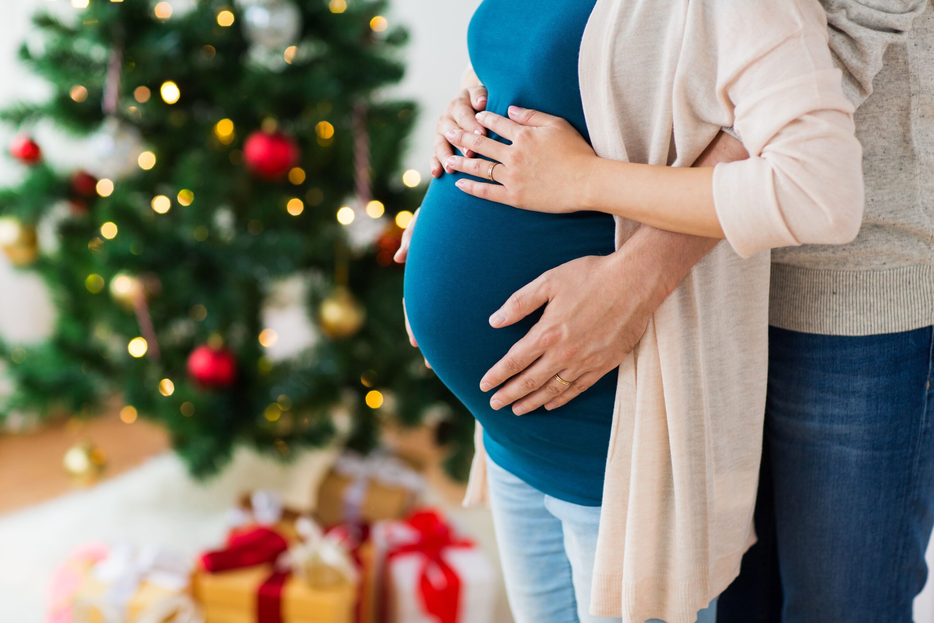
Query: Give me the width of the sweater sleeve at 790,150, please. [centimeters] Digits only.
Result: 16
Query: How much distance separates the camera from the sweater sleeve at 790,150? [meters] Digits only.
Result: 0.99
